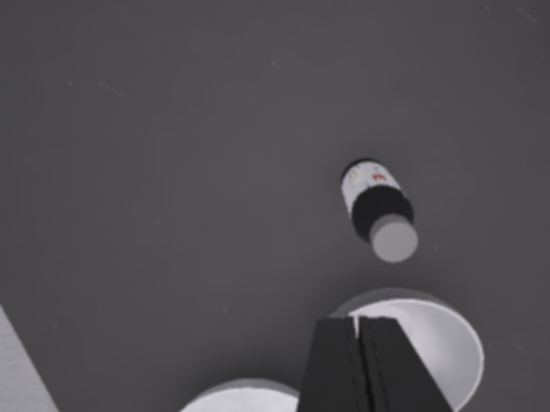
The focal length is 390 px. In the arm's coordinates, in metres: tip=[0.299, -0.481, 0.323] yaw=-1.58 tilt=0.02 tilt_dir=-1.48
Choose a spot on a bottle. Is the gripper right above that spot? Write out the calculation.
Bottle: at (380, 209)
Where the gripper would land: (313, 123)
Error right in the image ≈ 0.043 m
Error up in the image ≈ -0.044 m
Image right, in the arm's axes = (cos(yaw), sin(yaw)) = (cos(-1.58), sin(-1.58)) = (-0.009, -1.000)
Image up, in the arm's axes = (-sin(yaw), cos(yaw)) = (1.000, -0.009)
Move = error right × image right + error up × image up = 0.043 × (-0.009, -1.000) + (-0.044) × (1.000, -0.009) = (-0.044, -0.043) m
Goal = tip + move = (0.299, -0.481) + (-0.044, -0.043) = (0.255, -0.524) m
Length of the move = √((-0.044)² + (-0.043)²) = 0.062 m
Lined up (within 0.02 m)? 0.062 ≥ 0.02, so no
